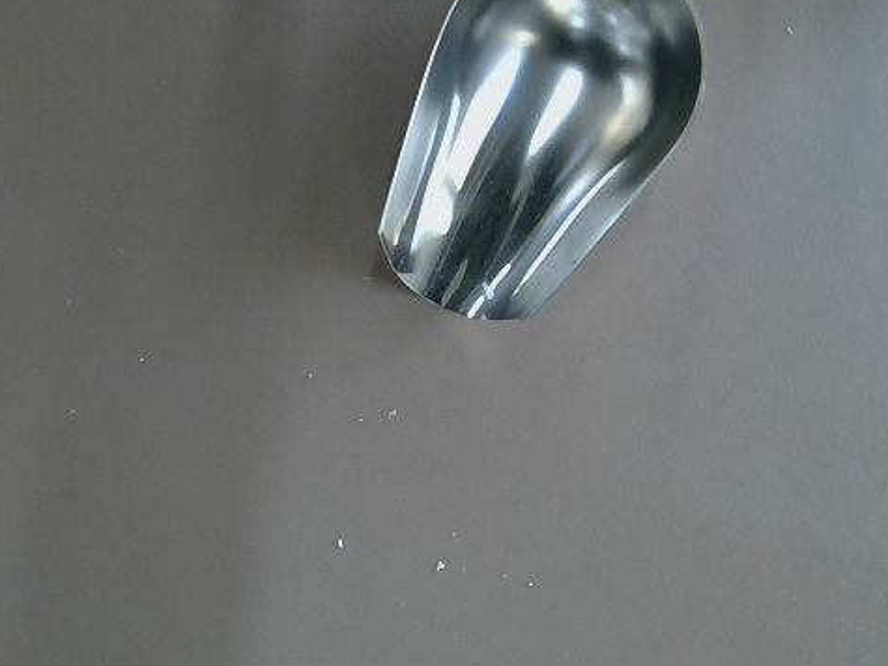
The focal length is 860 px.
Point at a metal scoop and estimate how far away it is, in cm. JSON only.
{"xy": [543, 124], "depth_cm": 33.2}
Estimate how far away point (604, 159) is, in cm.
33.0
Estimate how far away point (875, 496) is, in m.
0.358
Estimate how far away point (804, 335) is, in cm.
35.9
